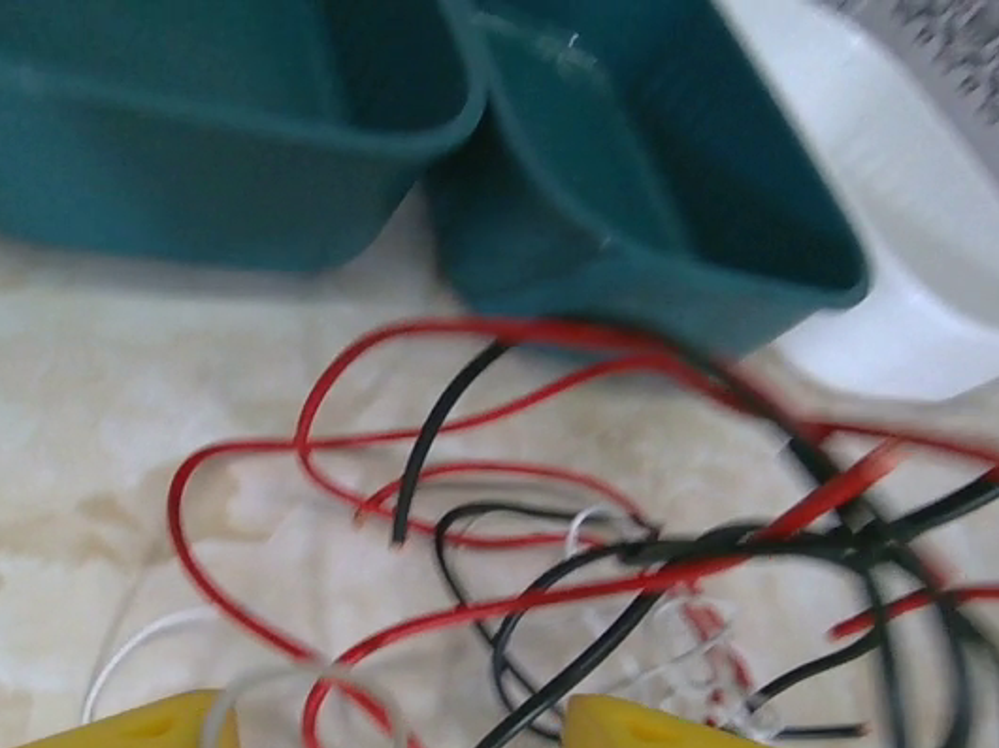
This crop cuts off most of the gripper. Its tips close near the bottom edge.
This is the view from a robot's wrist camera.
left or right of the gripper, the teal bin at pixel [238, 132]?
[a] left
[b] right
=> a
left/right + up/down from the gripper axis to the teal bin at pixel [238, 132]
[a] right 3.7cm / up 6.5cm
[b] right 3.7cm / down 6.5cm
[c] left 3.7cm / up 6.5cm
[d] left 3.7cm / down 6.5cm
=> c
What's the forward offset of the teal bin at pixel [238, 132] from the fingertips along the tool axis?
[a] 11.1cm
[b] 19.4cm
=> a
